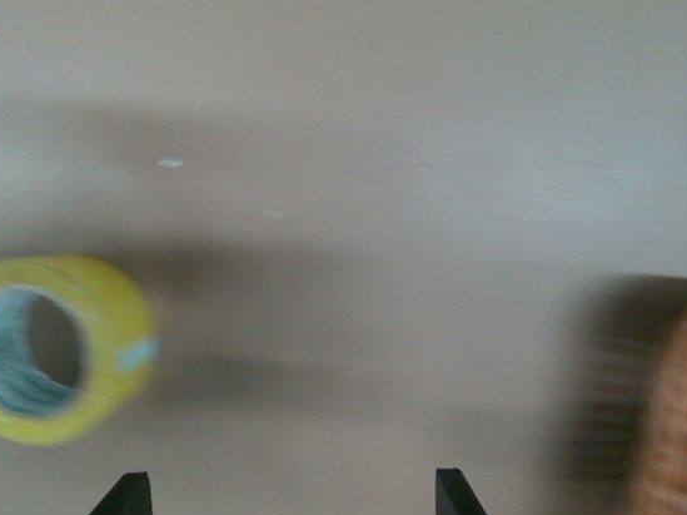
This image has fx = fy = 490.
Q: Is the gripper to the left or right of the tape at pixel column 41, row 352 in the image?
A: right
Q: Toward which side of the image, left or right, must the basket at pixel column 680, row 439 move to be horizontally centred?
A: left
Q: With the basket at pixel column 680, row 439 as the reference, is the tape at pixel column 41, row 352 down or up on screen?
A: up
